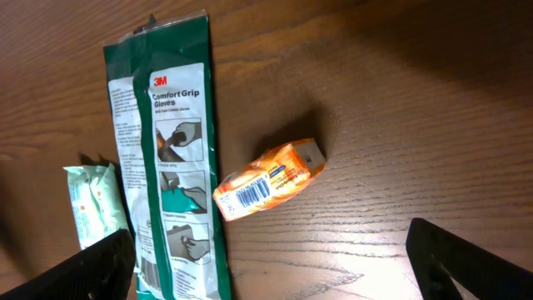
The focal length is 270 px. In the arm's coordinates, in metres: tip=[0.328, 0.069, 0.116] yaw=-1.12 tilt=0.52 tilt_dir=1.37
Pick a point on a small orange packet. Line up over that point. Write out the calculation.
Small orange packet: pixel (272, 178)
Where the gripper would land: (332, 175)
Gap right in the picture ≈ -0.028 m
Gap up in the picture ≈ 0.007 m
Picture right, in the arm's axes = (cos(yaw), sin(yaw)) = (cos(-1.12), sin(-1.12)) = (0.436, -0.900)
Picture up, in the arm's axes = (-sin(yaw), cos(yaw)) = (0.900, 0.436)
Move = gap right × picture right + gap up × picture up = -0.028 × (0.436, -0.900) + 0.007 × (0.900, 0.436) = (-0.006, 0.028) m
Goal = tip + move = (0.328, 0.069) + (-0.006, 0.028) = (0.322, 0.097) m
Distance to move = √((-0.006)² + 0.028²) = 0.029 m
Already lined up (within 0.02 m)? 0.029 ≥ 0.02, so no
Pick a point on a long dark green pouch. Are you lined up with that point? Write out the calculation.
Long dark green pouch: pixel (158, 58)
Where the gripper would land: (332, 175)
Gap right in the picture ≈ -0.161 m
Gap up in the picture ≈ 0.099 m
Picture right, in the arm's axes = (cos(yaw), sin(yaw)) = (cos(-1.12), sin(-1.12)) = (0.436, -0.900)
Picture up, in the arm's axes = (-sin(yaw), cos(yaw)) = (0.900, 0.436)
Move = gap right × picture right + gap up × picture up = -0.161 × (0.436, -0.900) + 0.099 × (0.900, 0.436) = (0.019, 0.188) m
Goal = tip + move = (0.328, 0.069) + (0.019, 0.188) = (0.347, 0.257) m
Distance to move = √(0.019² + 0.188²) = 0.189 m
Lined up (within 0.02 m)? 0.189 ≥ 0.02, so no
